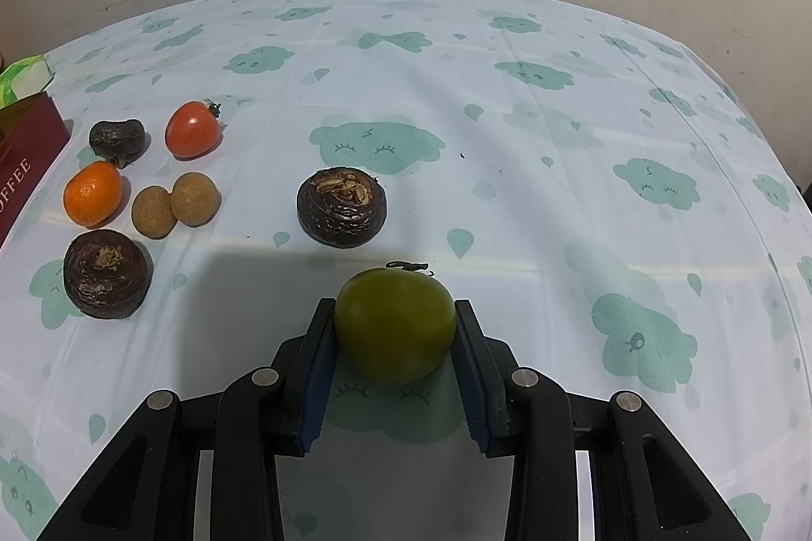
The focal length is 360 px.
Tearing strips off a print of this image starting at its bottom, which of the green tomato near (394, 324) or the red tomato near (191, 128) is torn away first?
The green tomato.

Trimming the picture strip by strip from its top, does the red tomato near (191, 128) survive longer than the green tomato near (394, 324)?
No.

Does the red tomato near (191, 128) miss out on being the less distant of it and the green tomato near (394, 324) from the lens?
Yes.

Moving sideways, through which edge could the red tomato near (191, 128) leave the frame after the shorter trip: right or left?
Left.

Suppose the green tomato near (394, 324) and the red tomato near (191, 128) swapped spots. In the image, which side of the green tomato near (394, 324) would the red tomato near (191, 128) then be on: right or left?
Right.

Suppose a radar at the camera lens pinged once. Would the echo off the green tomato near (394, 324) arrive before the echo off the red tomato near (191, 128)?
Yes.

